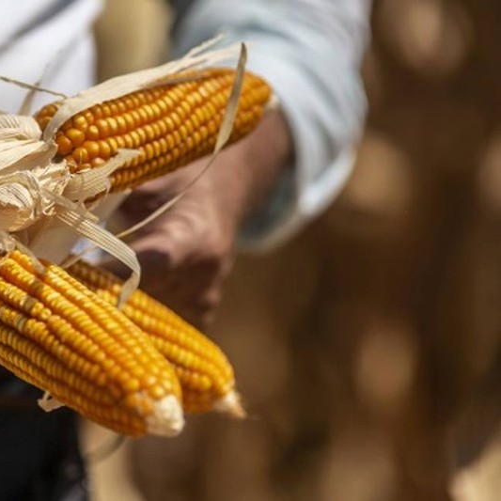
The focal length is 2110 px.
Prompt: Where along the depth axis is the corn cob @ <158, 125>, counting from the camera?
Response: 95.3 cm.

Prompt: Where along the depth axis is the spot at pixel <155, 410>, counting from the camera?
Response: 83.8 cm.

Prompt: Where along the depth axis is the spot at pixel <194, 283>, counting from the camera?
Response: 115.4 cm.

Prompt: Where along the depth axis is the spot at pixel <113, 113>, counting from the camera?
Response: 94.2 cm.

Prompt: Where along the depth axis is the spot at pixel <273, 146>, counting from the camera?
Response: 123.0 cm.

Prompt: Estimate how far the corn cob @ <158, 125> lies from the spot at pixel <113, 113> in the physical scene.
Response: 2.4 cm.

